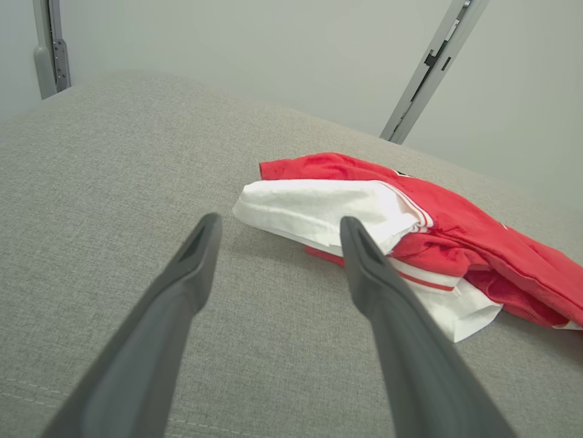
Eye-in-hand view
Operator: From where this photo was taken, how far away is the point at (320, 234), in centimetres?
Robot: 22.3 centimetres.
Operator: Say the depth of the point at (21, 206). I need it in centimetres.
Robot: 20.6 centimetres.
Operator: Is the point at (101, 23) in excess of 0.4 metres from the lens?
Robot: Yes.
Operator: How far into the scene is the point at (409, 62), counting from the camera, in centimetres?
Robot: 79.3 centimetres.
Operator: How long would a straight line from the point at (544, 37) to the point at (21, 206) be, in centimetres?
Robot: 109.3 centimetres.
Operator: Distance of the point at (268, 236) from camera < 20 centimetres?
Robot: No.
